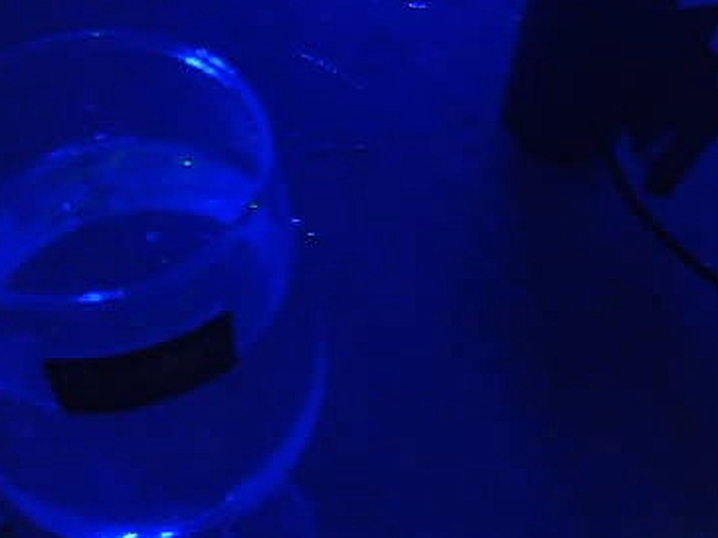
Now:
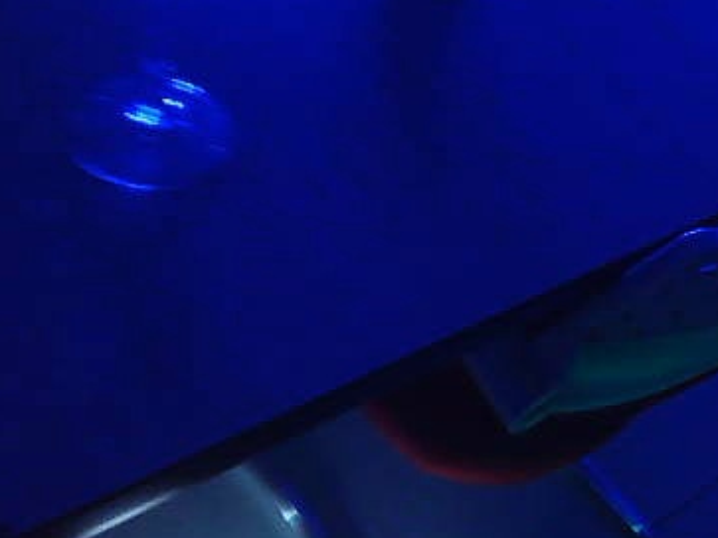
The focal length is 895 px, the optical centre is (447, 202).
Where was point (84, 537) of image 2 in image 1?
out of view
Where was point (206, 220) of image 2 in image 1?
out of view
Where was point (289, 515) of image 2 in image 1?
out of view
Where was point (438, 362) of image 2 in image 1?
out of view
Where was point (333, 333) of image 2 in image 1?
out of view
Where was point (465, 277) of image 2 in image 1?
out of view
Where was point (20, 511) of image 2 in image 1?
out of view
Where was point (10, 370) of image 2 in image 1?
out of view
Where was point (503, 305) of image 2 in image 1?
out of view
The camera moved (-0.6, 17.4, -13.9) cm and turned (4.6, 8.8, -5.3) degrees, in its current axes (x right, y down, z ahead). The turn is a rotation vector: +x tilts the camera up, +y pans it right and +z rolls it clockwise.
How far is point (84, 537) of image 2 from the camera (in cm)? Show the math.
In image 1: out of view, so can't triangulate
Depth by eye ≈ 32.1 cm
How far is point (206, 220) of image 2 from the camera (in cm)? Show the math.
In image 1: out of view, so can't triangulate
Depth by eye ≈ 40.9 cm
